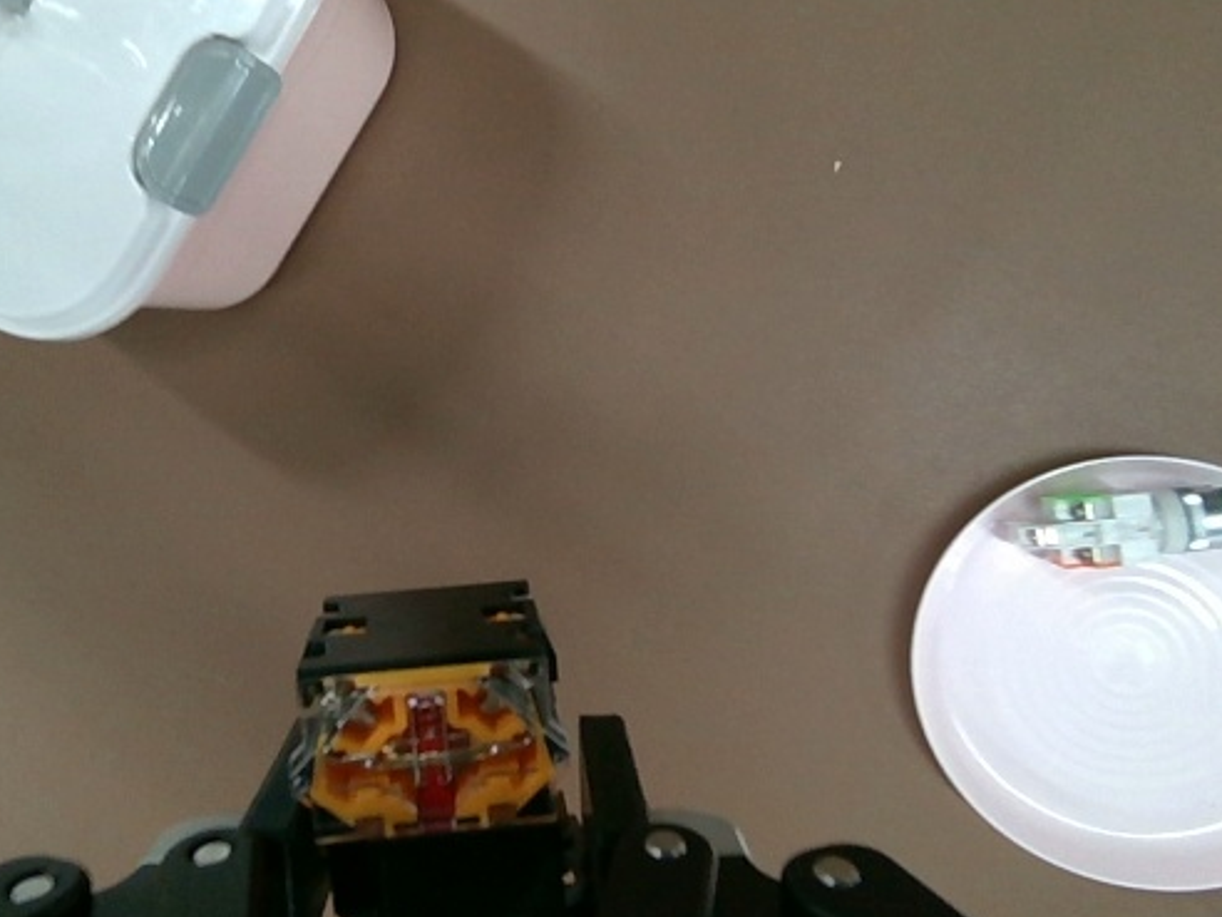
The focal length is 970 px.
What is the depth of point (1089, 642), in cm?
42.4
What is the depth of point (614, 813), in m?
0.126
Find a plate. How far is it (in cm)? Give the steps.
Position in the image: (1116, 714)
Opposite edges: (1111, 458), (1111, 880)
Size in the image = 880 - 458 = 422 px
Real size ≈ 18.3 cm
Distance = focal length * real size / size in the image = 970 * 18.3 / 422 = 42.1 cm
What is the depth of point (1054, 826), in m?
0.423
